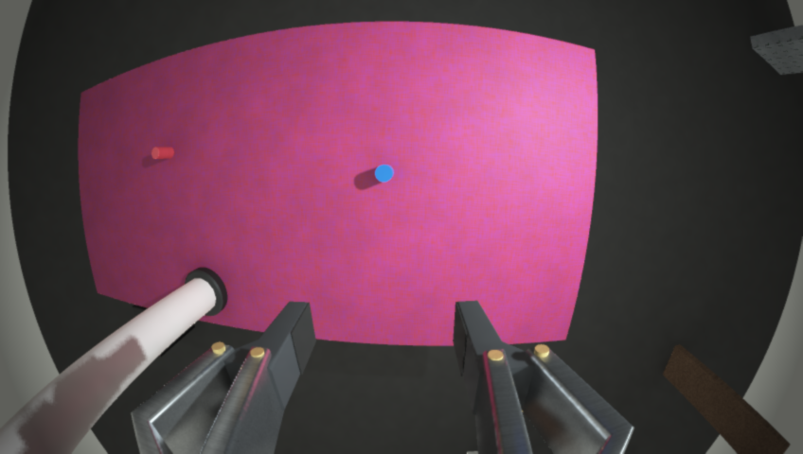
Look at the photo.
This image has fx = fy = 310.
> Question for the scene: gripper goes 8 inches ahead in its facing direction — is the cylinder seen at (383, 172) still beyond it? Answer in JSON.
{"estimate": true}
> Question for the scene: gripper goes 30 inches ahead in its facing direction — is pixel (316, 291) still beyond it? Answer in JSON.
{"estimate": false}
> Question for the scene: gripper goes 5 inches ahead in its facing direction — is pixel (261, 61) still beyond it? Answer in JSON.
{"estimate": true}
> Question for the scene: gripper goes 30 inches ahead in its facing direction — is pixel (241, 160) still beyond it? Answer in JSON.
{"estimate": false}
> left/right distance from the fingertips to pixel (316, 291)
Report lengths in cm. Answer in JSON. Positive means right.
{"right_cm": -12.8}
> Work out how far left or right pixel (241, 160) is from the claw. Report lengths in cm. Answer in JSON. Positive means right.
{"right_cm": -24.2}
